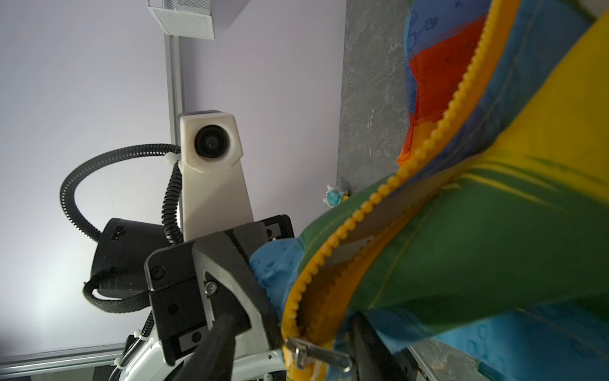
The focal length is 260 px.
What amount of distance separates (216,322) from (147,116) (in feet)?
2.014

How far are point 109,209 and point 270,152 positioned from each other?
407 mm

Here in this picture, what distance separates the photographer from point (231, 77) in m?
0.587

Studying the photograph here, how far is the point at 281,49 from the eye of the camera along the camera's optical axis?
59.6 cm

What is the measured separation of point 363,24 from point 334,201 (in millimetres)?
324

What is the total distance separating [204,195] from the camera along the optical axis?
0.507 feet

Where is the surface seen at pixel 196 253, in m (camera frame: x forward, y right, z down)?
(0.131, -0.056, 0.030)

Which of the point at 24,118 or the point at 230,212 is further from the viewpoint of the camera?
the point at 24,118

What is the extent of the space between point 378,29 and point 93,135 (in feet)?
2.051

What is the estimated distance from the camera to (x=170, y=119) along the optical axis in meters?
0.565

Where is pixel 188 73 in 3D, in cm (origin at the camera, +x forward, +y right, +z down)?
(56.4, -26.6, -25.1)

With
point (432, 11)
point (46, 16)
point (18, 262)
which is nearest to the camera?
point (432, 11)

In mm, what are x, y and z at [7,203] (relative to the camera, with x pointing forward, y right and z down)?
(541, -666, 27)

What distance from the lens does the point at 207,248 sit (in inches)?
5.04

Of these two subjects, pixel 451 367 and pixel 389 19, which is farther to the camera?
pixel 389 19

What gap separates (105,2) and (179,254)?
63.3 centimetres

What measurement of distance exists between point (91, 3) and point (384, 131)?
2.077ft

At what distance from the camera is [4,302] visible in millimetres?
586

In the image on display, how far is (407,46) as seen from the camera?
0.244 meters

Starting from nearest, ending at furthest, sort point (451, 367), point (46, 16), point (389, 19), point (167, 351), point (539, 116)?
point (539, 116) → point (167, 351) → point (451, 367) → point (389, 19) → point (46, 16)

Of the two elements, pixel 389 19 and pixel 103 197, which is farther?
pixel 103 197

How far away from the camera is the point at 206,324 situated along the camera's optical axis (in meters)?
0.153

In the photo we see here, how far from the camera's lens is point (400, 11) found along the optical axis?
1.221 feet
